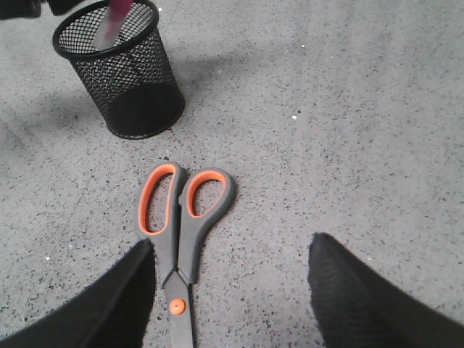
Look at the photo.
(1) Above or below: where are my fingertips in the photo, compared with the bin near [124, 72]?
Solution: below
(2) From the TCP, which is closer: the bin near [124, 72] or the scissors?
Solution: scissors
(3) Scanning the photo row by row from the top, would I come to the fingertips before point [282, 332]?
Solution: yes
